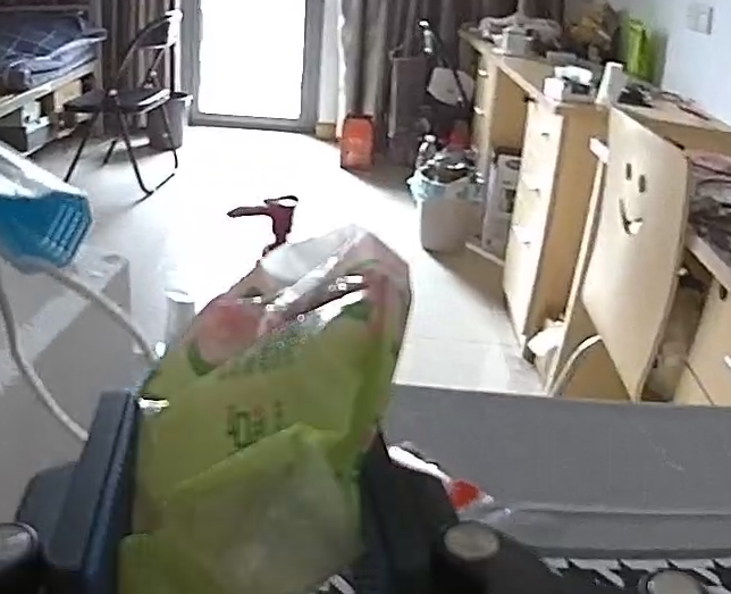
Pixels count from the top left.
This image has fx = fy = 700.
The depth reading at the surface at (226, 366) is 0.4 ft.
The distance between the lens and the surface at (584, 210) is 5.8 ft.
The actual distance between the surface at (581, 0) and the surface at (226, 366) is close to 11.3 ft.
